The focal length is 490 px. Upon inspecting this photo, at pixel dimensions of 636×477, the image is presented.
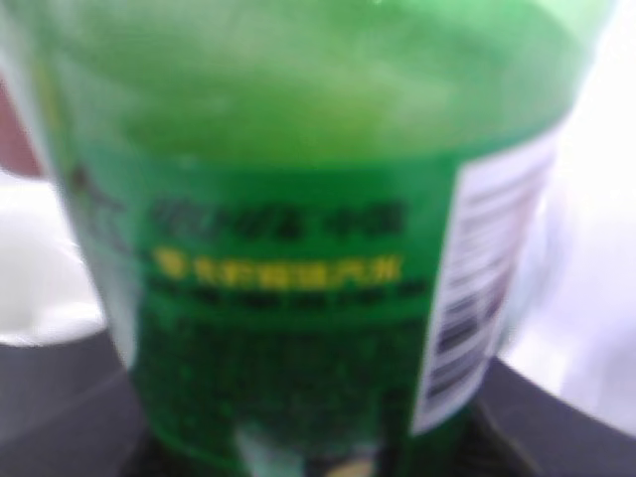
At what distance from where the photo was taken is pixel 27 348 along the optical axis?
0.185 metres

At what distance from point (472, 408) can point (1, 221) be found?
0.231 m

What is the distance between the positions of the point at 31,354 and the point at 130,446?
0.151 metres

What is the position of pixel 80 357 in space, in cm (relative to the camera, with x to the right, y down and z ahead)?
(-9.1, 5.2, 18.7)

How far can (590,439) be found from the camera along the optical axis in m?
0.061

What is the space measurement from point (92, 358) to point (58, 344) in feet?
0.047

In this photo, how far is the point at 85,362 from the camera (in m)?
0.186

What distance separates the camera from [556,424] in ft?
0.214

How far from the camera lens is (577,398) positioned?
7.64 inches

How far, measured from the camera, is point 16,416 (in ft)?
0.550

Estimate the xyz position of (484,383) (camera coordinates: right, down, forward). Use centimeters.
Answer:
(2.6, 2.6, 7.8)

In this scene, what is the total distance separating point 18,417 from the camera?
167 mm

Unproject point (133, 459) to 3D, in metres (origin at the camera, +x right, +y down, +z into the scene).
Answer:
(-0.022, 0.028, 0.057)

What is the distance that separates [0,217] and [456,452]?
9.13 inches

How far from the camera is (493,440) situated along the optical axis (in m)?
0.061

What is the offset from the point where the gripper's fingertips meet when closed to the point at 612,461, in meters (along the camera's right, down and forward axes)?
(0.034, 0.002, -0.066)

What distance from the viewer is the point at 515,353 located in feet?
0.704
